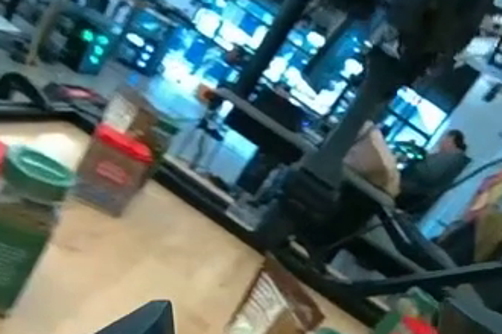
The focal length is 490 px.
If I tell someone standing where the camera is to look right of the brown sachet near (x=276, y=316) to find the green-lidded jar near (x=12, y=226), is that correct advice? no
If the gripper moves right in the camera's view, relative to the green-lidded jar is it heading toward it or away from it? away from it
